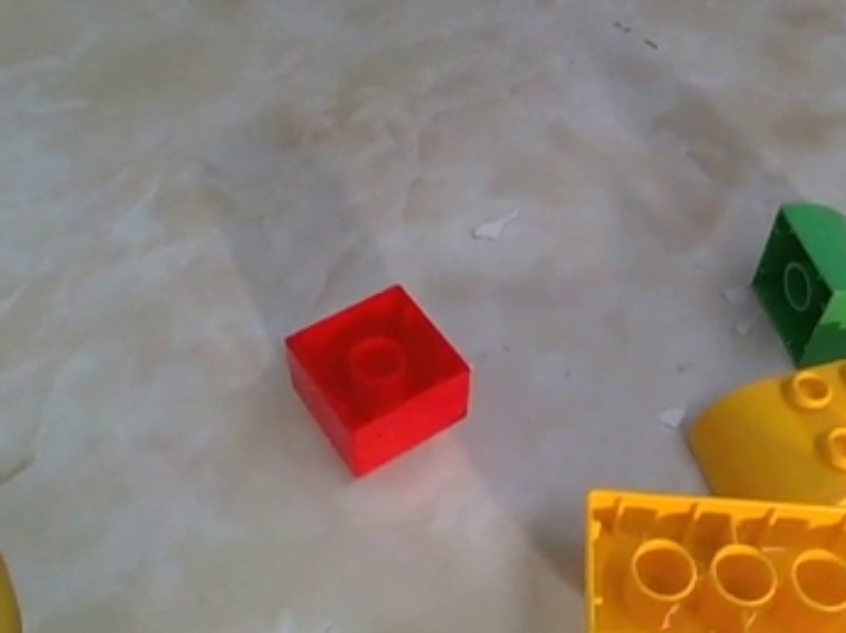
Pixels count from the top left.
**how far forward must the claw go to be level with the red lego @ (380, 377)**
Measured along the approach axis, the fingertips are short of the red lego @ (380, 377) by 11.6 centimeters.

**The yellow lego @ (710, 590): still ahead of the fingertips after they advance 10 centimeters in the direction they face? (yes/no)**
no

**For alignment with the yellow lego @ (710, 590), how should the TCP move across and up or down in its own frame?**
The alignment correction needed for the yellow lego @ (710, 590) in gripper coordinates is 4.3 centimeters to the right and 7.1 centimeters down.

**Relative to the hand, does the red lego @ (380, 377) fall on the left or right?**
Aligning the TCP with the red lego @ (380, 377) requires a shift to the left.

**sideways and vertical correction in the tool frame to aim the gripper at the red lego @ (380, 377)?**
To line the gripper up with the red lego @ (380, 377) in its own frame, it should move 2.6 centimeters to the left and 5.1 centimeters down.

